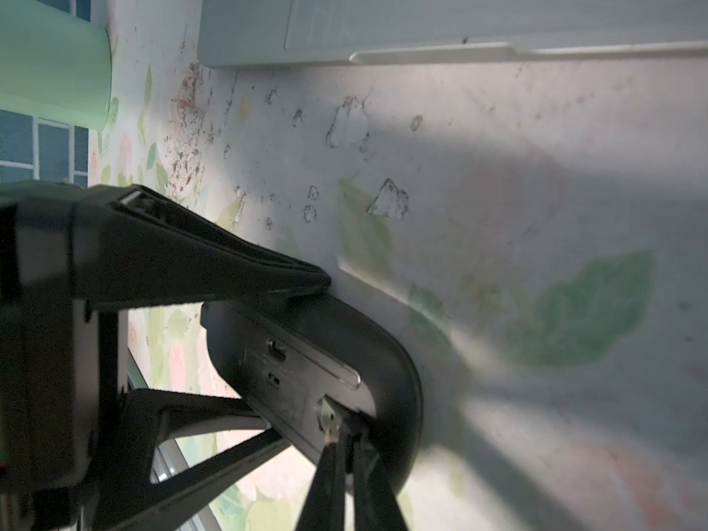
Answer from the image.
Input: Say the depth of the flat black mouse at (x=324, y=341). Round it.
Output: 12 cm.
Input: Roughly how far is the spot at (x=76, y=123) from the flat black mouse at (x=324, y=341) in the actual scene? Round it.
Output: 43 cm.
Input: Which one is less deep in the scene, the spot at (x=340, y=509) or the spot at (x=132, y=519)?
Output: The spot at (x=340, y=509).
Input: Which is closer to where the photo was taken from, the spot at (x=76, y=123) or the spot at (x=424, y=242)?
Output: The spot at (x=424, y=242).
